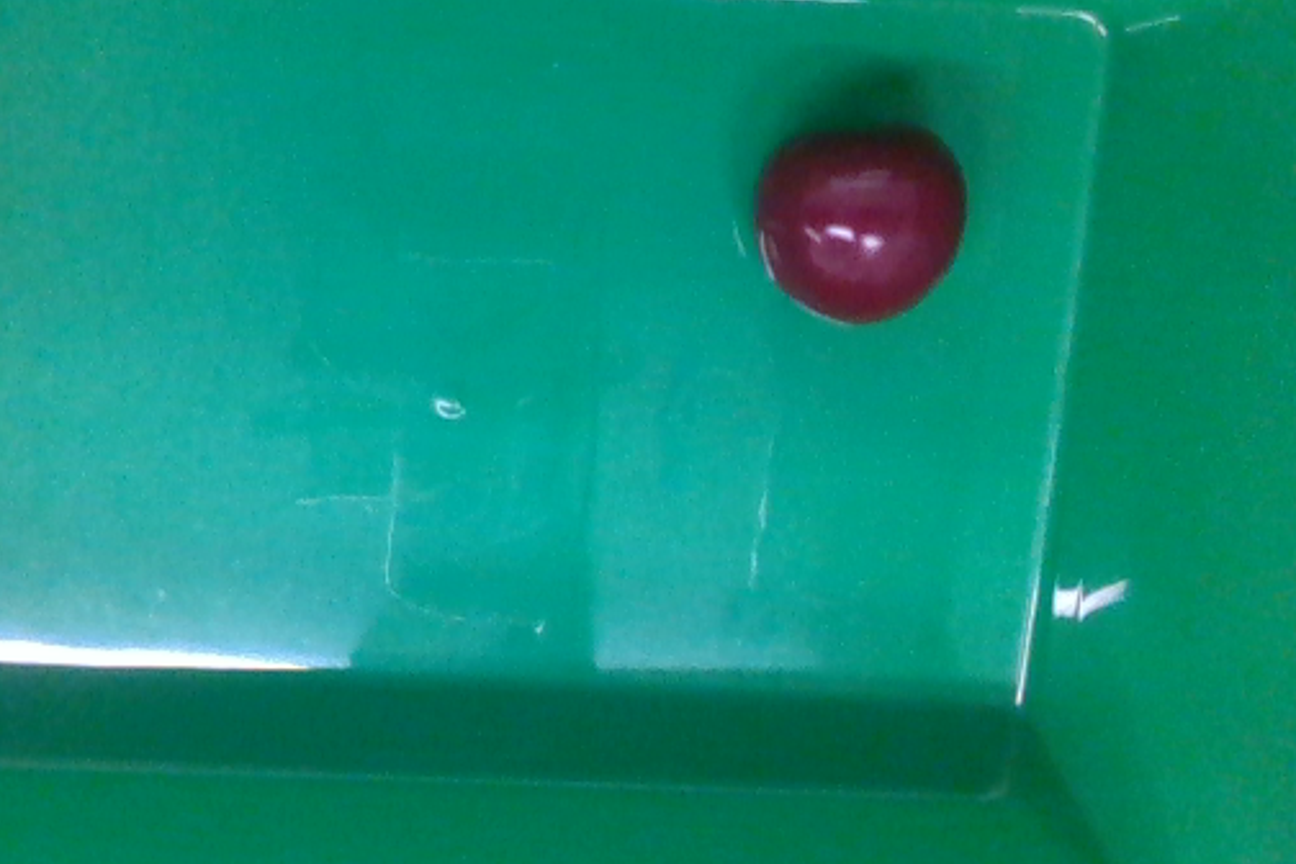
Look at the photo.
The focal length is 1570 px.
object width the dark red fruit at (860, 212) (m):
0.05
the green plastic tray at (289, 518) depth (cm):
44
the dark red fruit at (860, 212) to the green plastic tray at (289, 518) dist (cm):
18
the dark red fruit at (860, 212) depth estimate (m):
0.38
